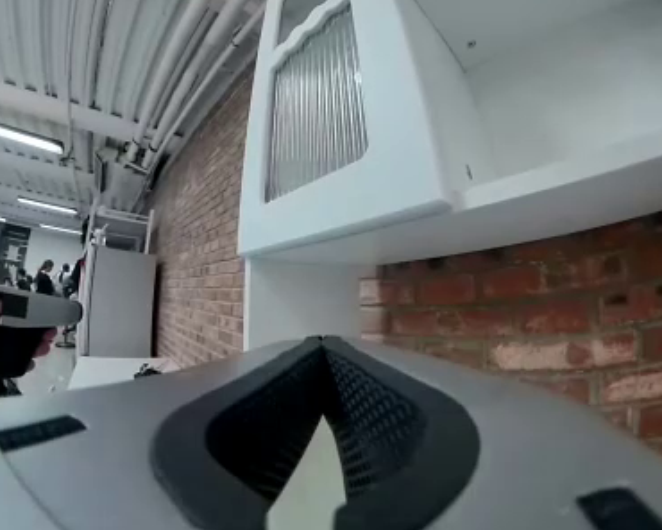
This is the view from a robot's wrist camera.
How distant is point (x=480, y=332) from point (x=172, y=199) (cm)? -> ~263.7 centimetres
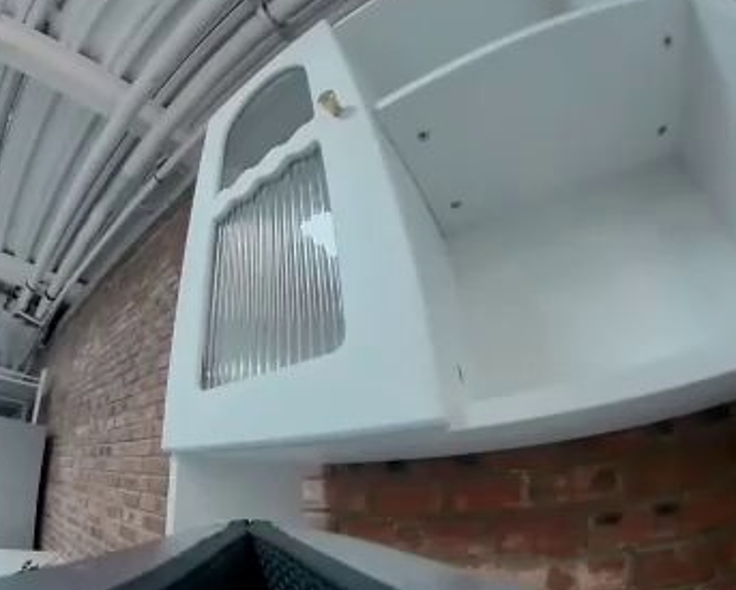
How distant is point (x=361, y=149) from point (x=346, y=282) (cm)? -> ~14.2 centimetres
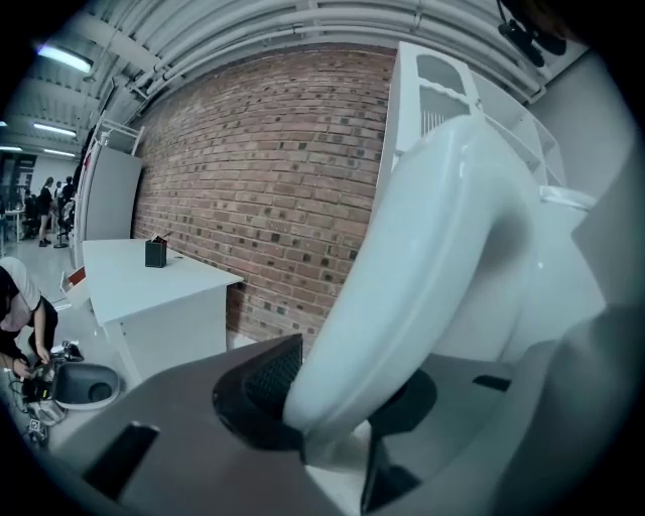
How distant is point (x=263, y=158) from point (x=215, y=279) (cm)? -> ~68.4 centimetres
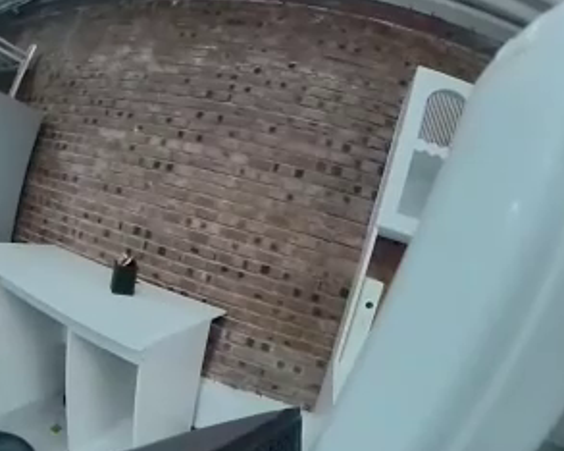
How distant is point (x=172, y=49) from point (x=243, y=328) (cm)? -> ~168.1 centimetres
